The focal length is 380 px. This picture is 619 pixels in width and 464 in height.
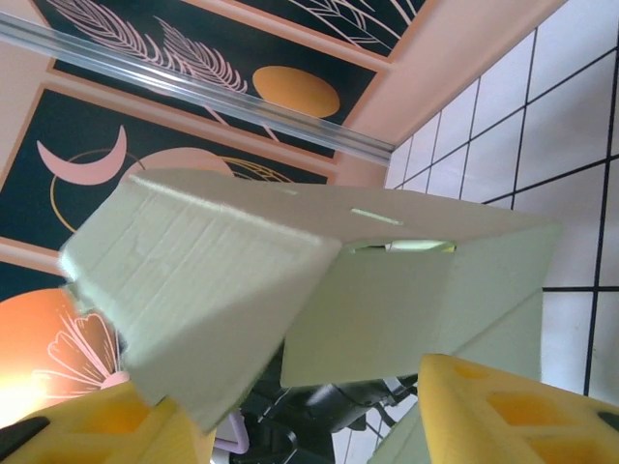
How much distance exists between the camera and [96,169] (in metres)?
0.763

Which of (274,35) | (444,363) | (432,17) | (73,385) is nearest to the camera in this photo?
(444,363)

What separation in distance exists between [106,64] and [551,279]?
862 millimetres

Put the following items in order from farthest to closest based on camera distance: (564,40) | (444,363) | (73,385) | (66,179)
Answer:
1. (66,179)
2. (73,385)
3. (564,40)
4. (444,363)

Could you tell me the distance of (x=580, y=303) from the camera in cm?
27.6

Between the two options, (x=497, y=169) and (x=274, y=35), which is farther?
(x=274, y=35)

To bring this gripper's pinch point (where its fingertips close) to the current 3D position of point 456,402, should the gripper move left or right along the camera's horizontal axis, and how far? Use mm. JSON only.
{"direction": "right", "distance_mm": 25}

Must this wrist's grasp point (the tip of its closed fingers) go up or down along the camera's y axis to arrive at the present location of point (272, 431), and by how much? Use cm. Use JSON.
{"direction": "down", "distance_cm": 11.8}

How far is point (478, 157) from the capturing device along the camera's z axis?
0.468 m

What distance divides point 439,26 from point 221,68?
1.358 feet

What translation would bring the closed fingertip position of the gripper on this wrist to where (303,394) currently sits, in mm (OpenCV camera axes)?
(-7, 87, 198)

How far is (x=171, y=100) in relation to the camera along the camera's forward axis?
31.86 inches

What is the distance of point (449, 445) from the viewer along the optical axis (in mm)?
74

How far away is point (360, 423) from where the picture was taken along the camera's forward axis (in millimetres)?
309

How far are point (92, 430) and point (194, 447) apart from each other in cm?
2.0

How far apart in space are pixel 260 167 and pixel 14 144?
0.479 meters

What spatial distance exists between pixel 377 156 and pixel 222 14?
43.3cm

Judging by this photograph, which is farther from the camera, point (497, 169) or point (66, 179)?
point (66, 179)

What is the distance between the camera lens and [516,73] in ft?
1.429

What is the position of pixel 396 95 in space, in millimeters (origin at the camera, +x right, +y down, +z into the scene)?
(155, -251, 678)

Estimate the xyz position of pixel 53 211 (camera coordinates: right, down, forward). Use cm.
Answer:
(-49.8, -4.8, 73.7)

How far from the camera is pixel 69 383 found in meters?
0.702

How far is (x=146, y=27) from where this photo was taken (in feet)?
2.184

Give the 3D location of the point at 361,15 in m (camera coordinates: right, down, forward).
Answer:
(0.072, -0.304, 0.523)

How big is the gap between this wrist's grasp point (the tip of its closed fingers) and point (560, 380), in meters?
0.266

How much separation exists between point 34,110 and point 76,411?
898 mm

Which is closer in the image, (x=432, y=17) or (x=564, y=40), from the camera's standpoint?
(x=564, y=40)
